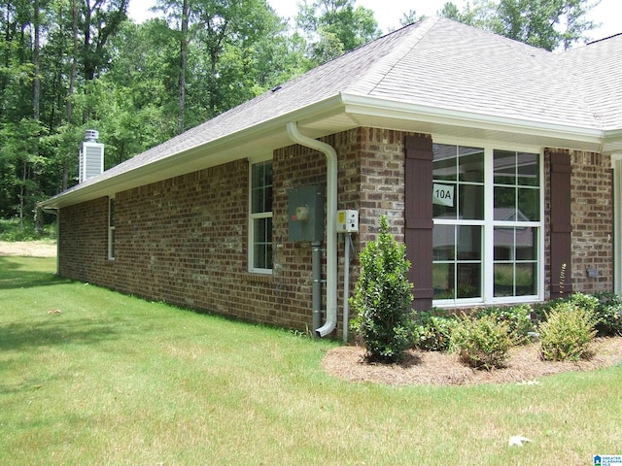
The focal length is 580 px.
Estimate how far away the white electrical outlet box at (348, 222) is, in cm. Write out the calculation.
Edge pixels: (348, 209), (348, 232)
Real span ≈ 25.3 cm
Span in the image = 232 − 209 = 23 px
Distance = focal length × real span ÷ span in the image = 580 × 25.3 ÷ 23 = 638.0 cm
